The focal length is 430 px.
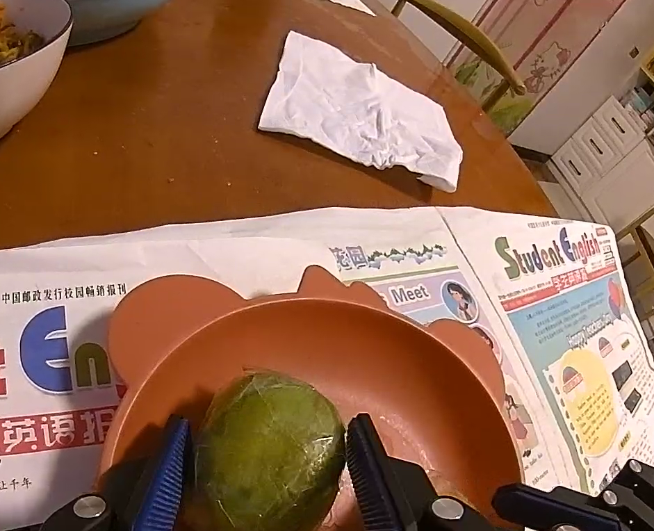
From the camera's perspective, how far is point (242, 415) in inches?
4.03

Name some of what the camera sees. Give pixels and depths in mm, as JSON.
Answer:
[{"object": "crumpled napkin", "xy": [366, 110], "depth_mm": 307}, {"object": "plastic-wrapped green fruit", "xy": [272, 472], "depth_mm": 95}, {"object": "terracotta plate", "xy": [408, 361], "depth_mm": 168}]

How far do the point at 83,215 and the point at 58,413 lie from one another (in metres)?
0.087

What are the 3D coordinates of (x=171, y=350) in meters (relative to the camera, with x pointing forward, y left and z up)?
(0.115, 0.045, -0.024)

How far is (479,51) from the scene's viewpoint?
1.034m

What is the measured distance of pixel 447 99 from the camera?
0.432 metres

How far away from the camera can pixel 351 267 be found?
8.05 inches

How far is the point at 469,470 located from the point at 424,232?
139 mm

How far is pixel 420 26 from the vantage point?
4.513 feet

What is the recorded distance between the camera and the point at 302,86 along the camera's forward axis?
293 mm

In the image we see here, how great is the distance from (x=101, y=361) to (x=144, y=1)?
0.745 feet

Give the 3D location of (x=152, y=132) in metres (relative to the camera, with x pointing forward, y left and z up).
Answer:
(0.206, 0.089, 0.073)

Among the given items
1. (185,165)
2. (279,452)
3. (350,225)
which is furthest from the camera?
(350,225)

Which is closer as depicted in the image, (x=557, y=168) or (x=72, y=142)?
(x=72, y=142)

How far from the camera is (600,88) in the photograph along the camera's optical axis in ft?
7.325

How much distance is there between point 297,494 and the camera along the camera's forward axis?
0.095 m

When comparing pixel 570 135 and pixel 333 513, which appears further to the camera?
pixel 570 135

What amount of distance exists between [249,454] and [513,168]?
0.405m
